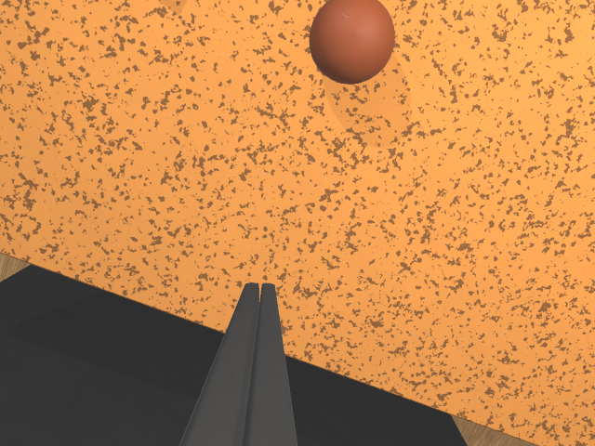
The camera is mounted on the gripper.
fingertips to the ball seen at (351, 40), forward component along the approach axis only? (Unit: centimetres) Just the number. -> 19
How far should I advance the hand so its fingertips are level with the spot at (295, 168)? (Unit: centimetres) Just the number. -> 21
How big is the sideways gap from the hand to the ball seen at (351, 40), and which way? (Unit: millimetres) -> right by 41
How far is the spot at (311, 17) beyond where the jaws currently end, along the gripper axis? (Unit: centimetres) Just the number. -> 25
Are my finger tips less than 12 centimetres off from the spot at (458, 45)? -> No
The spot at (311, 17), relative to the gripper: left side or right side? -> right
